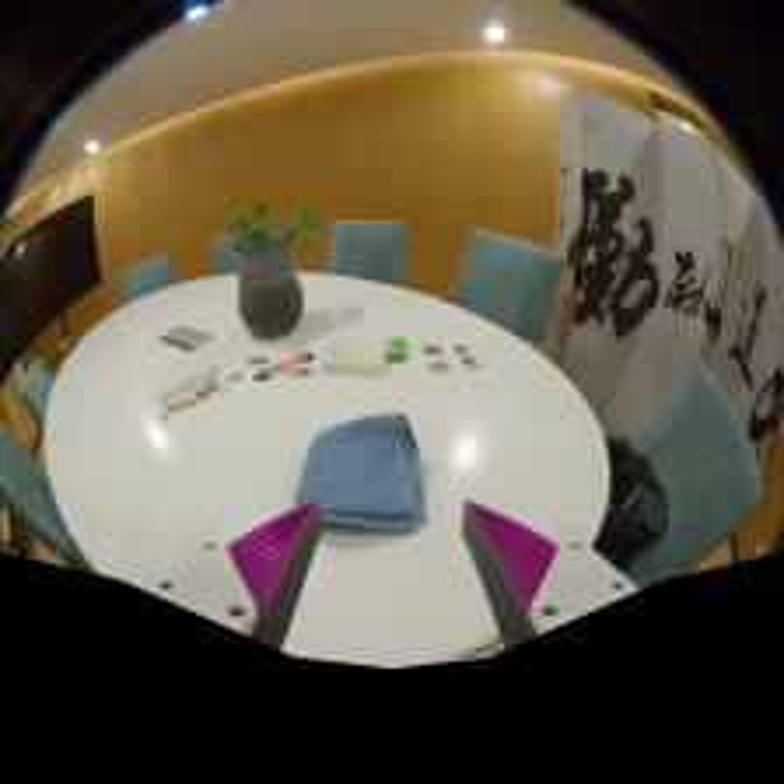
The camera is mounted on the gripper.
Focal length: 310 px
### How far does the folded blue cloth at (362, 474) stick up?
It's 0.078 metres tall.

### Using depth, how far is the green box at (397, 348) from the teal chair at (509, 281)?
~0.741 metres

